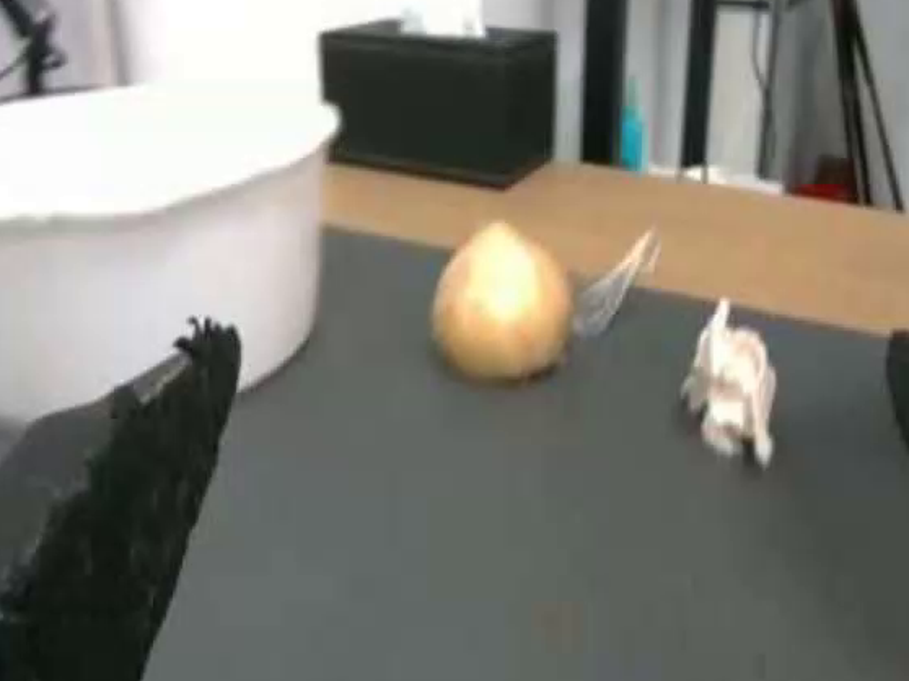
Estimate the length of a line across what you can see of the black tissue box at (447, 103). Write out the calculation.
Real size ≈ 23.7 cm
Edges: (322, 95), (555, 111)
Apparent size = sqrt((555 - 322)^2 + (111 - 95)^2) = 234 px
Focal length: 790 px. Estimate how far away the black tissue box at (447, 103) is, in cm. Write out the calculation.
Distance = focal length * real size / apparent size = 790 * 23.7 / 234 = 80.0 cm
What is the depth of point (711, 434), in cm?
37.6
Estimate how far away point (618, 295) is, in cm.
48.8
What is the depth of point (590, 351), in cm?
46.2
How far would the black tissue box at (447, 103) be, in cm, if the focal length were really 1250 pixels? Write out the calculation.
Distance = focal length * real size / apparent size = 1250 * 23.7 / 234 = 126.6 cm
